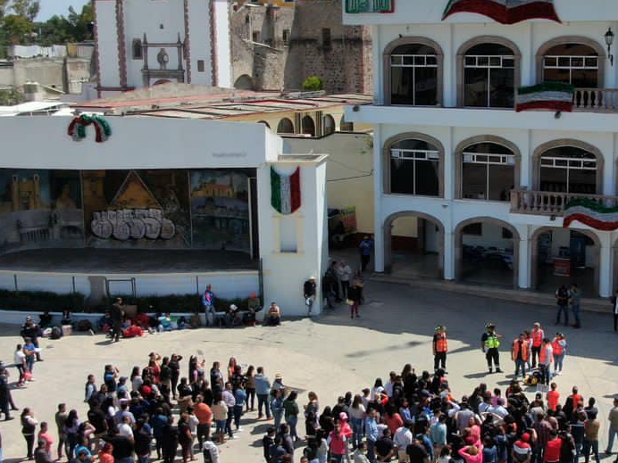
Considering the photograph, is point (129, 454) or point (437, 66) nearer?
point (129, 454)

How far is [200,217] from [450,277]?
803 cm

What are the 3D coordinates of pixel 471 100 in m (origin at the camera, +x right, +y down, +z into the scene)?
(5.00, -4.03, 30.99)

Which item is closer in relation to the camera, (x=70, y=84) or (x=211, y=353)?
(x=211, y=353)

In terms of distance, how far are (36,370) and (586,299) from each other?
1513cm

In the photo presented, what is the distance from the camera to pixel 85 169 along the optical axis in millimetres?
30774

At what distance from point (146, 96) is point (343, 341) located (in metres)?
21.4

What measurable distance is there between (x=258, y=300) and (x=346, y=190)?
808 centimetres

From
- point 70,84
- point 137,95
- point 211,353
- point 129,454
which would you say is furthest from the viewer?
point 70,84

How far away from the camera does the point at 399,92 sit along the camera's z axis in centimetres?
3224

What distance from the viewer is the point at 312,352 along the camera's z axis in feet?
83.2

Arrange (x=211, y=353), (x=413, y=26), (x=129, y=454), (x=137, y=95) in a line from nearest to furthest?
(x=129, y=454) → (x=211, y=353) → (x=413, y=26) → (x=137, y=95)

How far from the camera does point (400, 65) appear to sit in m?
31.9

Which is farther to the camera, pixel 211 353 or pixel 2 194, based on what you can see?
pixel 2 194

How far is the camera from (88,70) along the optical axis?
79117mm

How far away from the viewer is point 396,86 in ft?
106

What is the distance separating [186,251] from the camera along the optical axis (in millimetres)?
32629

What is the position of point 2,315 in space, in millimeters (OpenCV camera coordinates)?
(-8399, 2324, 29512)

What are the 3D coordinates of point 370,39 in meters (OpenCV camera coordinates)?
(3.93, -12.22, 65.03)

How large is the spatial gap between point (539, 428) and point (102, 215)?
20.1 meters

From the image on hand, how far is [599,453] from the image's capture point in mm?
18410

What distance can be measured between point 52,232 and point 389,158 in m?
11.0

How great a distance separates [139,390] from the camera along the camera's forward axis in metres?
19.9
